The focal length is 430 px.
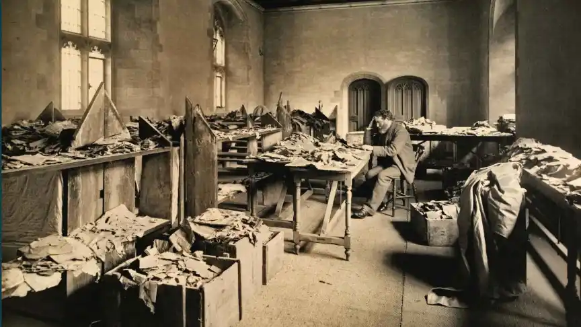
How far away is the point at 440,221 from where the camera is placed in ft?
14.7

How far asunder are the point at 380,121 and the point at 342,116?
643 cm

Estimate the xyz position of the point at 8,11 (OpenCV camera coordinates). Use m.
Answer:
(-3.27, -1.77, 4.93)

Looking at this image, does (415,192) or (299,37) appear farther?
(299,37)

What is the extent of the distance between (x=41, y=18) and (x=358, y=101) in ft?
28.0

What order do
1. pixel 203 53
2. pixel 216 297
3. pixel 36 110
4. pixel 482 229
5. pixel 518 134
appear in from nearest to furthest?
pixel 216 297
pixel 482 229
pixel 36 110
pixel 518 134
pixel 203 53

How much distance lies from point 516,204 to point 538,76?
132 inches

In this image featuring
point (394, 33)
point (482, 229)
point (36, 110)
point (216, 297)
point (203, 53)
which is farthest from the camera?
point (394, 33)

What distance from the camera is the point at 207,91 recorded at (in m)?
9.26

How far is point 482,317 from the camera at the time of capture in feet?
9.71

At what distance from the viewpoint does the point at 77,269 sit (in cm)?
271

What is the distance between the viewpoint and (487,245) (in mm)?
3139

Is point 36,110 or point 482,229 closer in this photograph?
point 482,229

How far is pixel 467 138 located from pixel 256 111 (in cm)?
406

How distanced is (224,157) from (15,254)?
133 inches

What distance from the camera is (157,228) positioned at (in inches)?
145

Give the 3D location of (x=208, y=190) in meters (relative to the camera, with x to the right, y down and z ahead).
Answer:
(-0.79, 0.26, 4.12)

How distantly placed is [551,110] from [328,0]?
7.94 metres

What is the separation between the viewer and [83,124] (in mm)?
3426

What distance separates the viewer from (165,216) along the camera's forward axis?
12.9 feet

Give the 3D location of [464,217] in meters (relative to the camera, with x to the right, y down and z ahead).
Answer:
(1.32, 0.41, 3.23)

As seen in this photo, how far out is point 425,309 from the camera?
3088 mm
